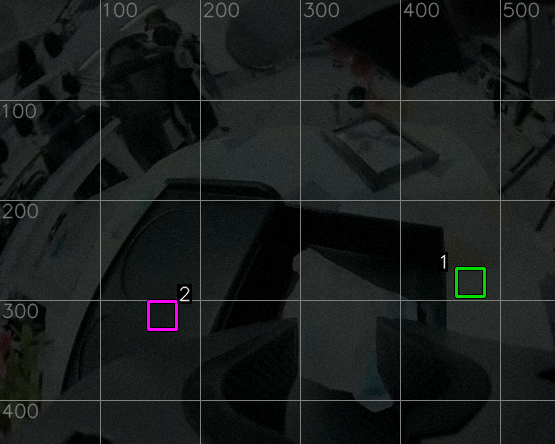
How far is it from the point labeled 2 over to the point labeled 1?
About 24.2cm
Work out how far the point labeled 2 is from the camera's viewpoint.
About 12.0cm
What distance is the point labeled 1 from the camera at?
About 11.3cm
